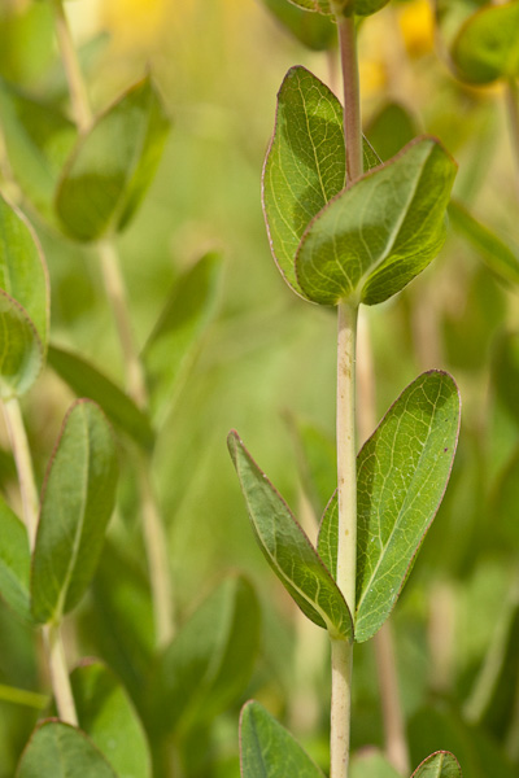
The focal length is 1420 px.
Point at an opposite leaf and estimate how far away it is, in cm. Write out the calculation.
Pixel: (73, 512)
Opposite edges: (49, 621), (94, 403)
Size in the image = sqrt((94 - 49)**2 + (621 - 403)**2) = 223 px
Real size ~ 3.3 cm
Distance from the camera = focal length * real size / size in the image = 1420 * 3.3 / 223 = 21.0 cm
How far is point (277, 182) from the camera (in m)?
0.19
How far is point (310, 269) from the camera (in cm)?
18.3
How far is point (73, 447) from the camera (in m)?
0.21
